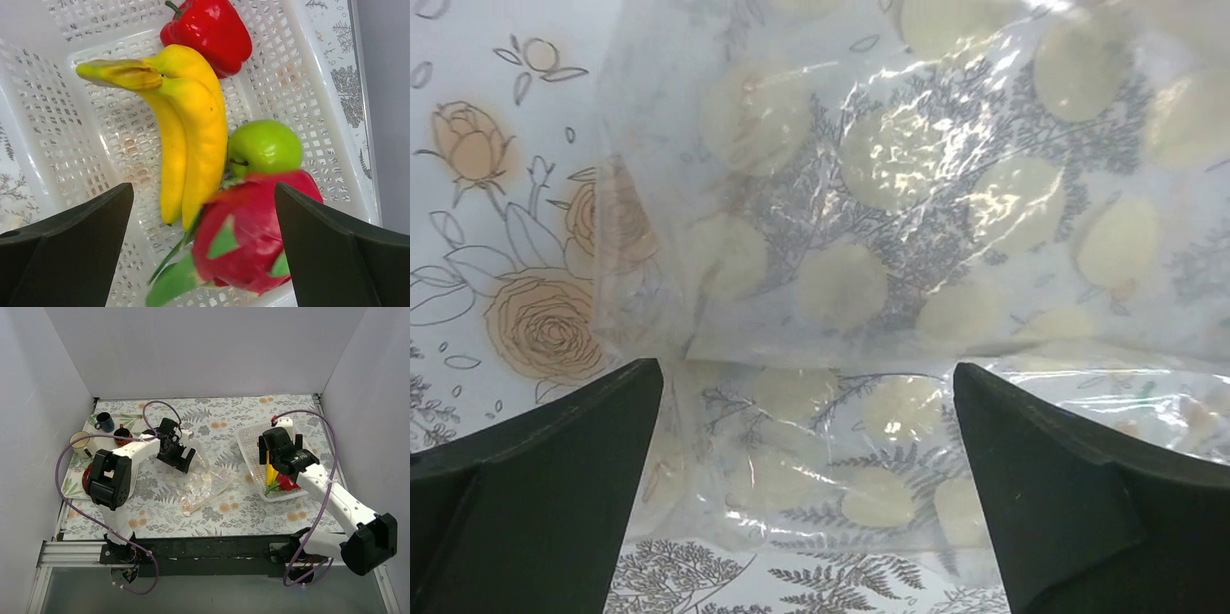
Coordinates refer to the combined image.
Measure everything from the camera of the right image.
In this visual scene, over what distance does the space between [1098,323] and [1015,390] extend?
88 millimetres

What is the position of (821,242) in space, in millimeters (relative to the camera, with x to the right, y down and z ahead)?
(3, -21, 153)

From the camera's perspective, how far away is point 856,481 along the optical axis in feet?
0.66

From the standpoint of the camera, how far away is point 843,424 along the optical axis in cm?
18.6

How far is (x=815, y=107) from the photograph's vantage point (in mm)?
135

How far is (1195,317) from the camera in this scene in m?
0.19

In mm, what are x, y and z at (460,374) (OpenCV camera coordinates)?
(-109, 20, 155)

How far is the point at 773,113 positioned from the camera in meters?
0.13

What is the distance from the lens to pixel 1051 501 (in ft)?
0.29

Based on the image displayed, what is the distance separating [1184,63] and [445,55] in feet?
0.65

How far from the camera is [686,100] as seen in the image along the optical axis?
0.13 metres

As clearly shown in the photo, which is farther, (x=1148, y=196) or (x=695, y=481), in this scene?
(x=695, y=481)

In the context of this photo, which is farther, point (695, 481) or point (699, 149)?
point (695, 481)

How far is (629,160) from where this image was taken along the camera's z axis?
0.441 feet

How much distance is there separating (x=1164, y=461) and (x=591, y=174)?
14.1 cm

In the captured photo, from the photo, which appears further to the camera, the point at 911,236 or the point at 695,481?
the point at 695,481

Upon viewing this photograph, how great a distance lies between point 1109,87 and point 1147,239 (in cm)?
5.5

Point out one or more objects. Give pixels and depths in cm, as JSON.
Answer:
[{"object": "bag", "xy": [922, 192], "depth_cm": 15.0}]
